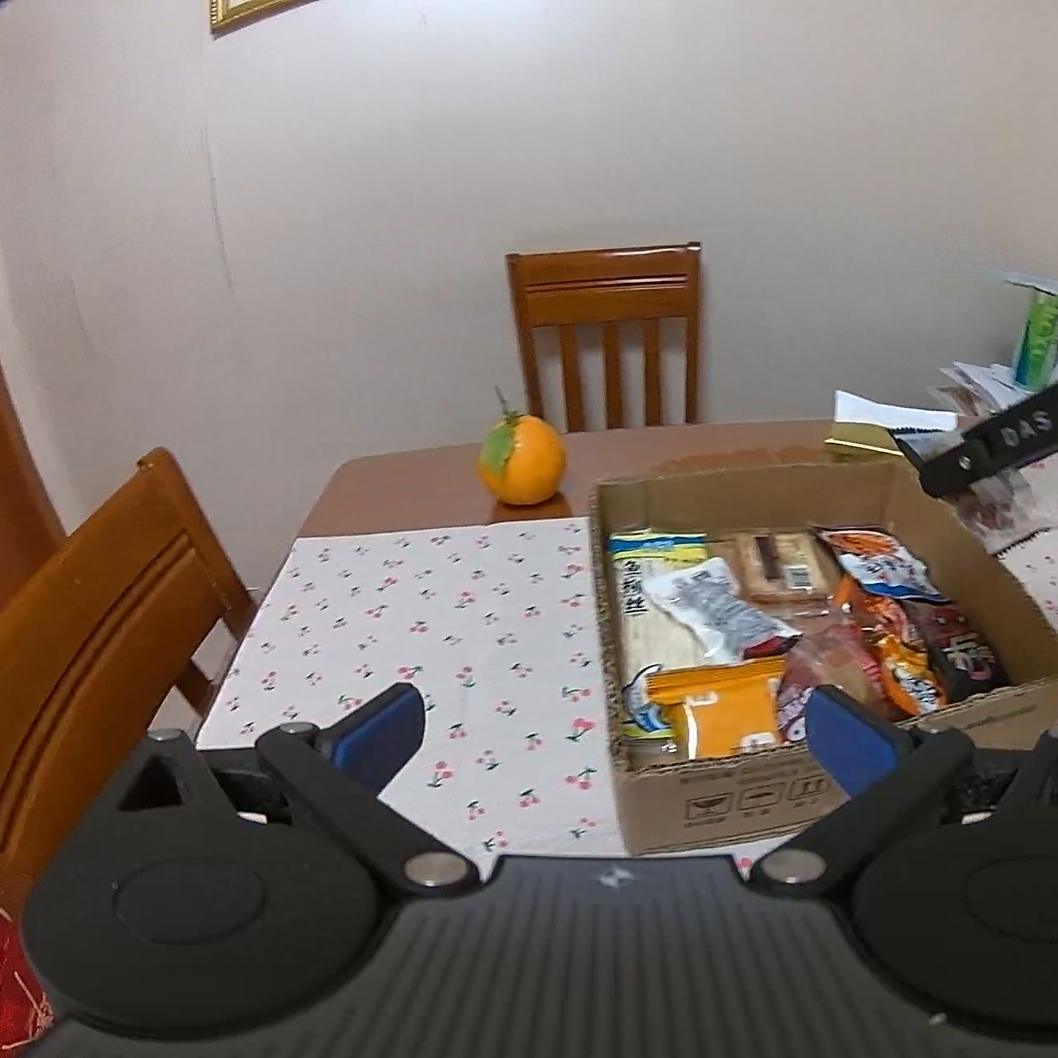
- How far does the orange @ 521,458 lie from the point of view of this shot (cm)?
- 51.1 cm
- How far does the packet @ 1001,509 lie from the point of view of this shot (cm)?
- 21.9 cm
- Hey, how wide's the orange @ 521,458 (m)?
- 0.077 m
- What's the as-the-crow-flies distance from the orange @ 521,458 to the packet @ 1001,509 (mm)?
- 385 mm
